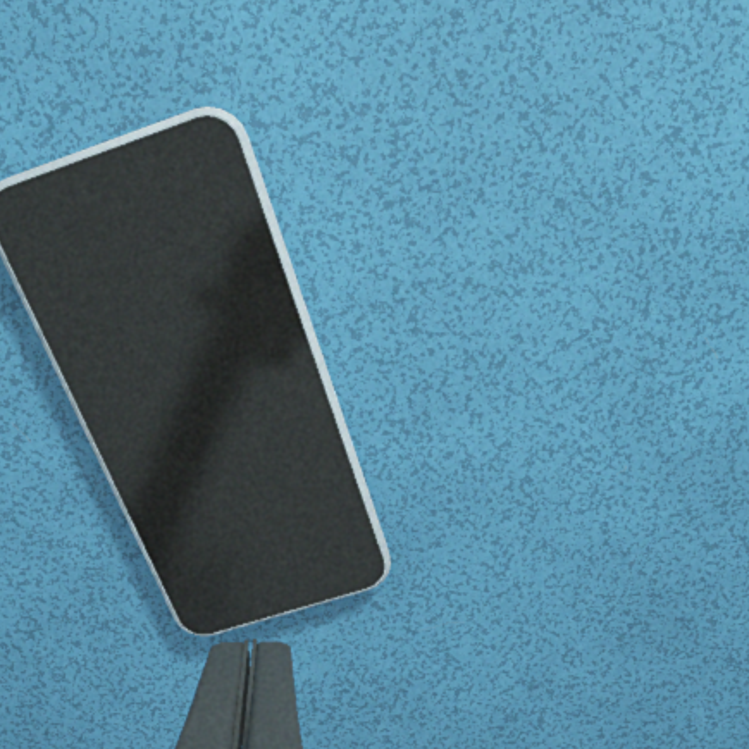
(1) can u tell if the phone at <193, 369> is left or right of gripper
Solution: Left for the phone at <193, 369>.
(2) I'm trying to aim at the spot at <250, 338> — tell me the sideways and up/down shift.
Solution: That's 0.2 inches to the left and 1.4 inches up.
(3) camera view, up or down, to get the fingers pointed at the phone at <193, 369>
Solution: Go up.
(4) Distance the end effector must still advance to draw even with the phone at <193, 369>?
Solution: About 3.4 inches along the axis.
